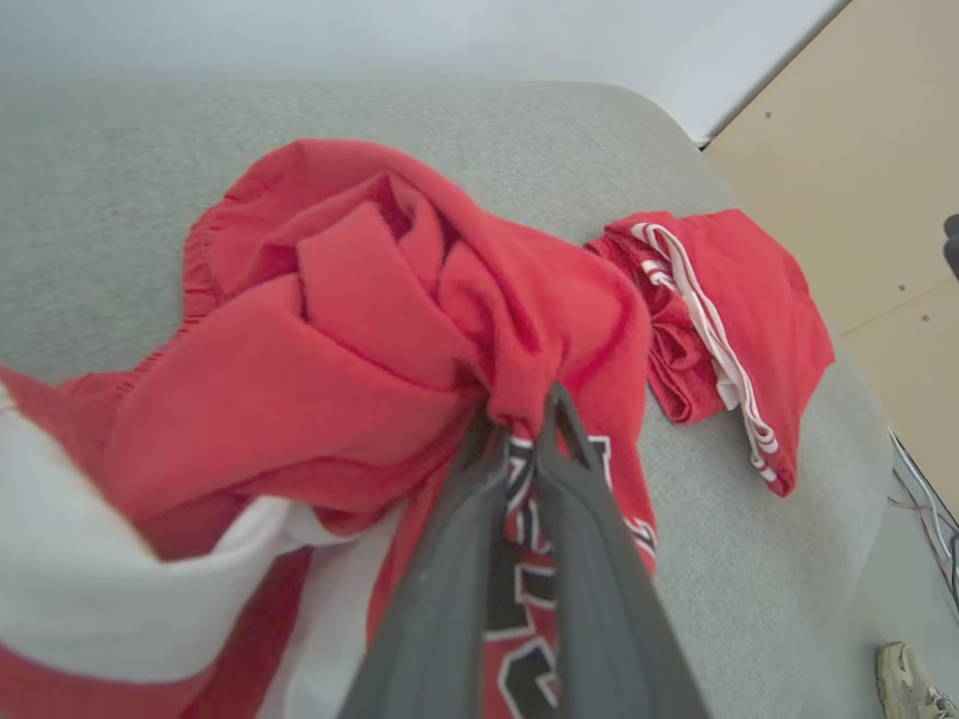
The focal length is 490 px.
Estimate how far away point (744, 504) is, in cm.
29.8
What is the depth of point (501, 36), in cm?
54.2
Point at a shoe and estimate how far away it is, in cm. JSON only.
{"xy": [911, 677], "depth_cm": 74.1}
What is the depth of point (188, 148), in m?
0.239
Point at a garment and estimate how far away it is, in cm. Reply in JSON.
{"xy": [742, 348], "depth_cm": 31.0}
